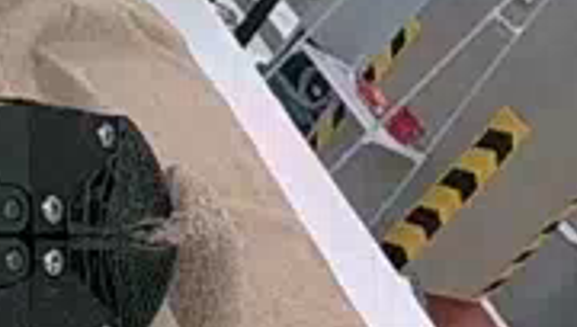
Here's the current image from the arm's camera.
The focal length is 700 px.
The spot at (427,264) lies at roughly 2644 millimeters from the camera.
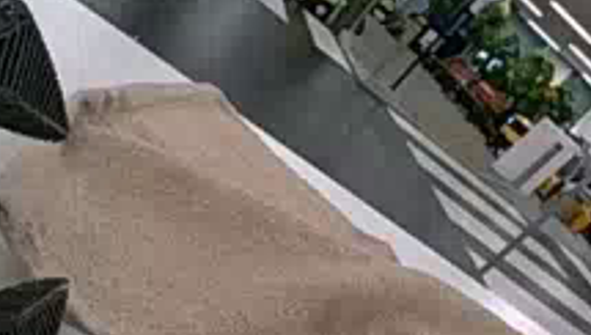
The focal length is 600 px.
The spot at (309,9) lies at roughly 8837 millimeters from the camera.
